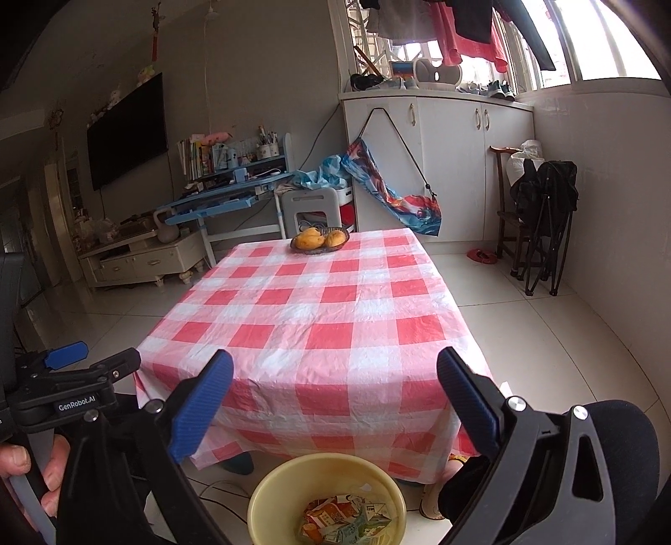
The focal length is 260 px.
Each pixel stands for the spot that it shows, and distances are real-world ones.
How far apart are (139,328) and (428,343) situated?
5.027ft

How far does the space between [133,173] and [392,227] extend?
87.32 inches

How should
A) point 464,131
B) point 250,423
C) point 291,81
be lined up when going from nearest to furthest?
point 250,423, point 464,131, point 291,81

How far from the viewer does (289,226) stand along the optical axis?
1505 millimetres

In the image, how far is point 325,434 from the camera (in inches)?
11.63

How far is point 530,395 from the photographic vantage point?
57.0 centimetres

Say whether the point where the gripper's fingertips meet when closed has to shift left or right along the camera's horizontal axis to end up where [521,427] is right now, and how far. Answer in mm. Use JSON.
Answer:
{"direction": "right", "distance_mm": 55}

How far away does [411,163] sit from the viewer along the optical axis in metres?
1.257

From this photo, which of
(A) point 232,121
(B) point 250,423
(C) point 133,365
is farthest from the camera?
(A) point 232,121

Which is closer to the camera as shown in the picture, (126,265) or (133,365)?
(133,365)

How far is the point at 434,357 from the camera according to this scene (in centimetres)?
25.5

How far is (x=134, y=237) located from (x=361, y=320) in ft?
6.417

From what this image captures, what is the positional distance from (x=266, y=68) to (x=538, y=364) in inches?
83.77

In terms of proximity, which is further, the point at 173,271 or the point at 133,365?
the point at 173,271

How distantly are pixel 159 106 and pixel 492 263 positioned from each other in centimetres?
258.8

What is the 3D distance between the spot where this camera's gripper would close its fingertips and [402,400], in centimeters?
16.8

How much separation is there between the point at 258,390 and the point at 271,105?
5.589 ft

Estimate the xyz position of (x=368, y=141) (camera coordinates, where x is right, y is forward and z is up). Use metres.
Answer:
(0.182, 1.231, 0.753)

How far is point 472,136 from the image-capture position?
1.137 metres

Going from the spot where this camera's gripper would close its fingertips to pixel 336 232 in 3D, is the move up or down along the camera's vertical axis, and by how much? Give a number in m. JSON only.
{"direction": "up", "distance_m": 0.154}

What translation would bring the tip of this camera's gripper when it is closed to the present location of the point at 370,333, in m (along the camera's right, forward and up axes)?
(0.043, 0.186, -0.029)

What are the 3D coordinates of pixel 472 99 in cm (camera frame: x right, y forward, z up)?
(77.7, 103.0, 102.5)

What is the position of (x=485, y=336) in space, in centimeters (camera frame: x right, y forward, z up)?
(57.9, 85.2, -21.0)

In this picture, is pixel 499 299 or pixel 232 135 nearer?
pixel 499 299

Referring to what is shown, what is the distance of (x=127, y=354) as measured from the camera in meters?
0.142

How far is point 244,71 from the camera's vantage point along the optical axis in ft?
4.024

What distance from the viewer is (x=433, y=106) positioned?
109.2 cm
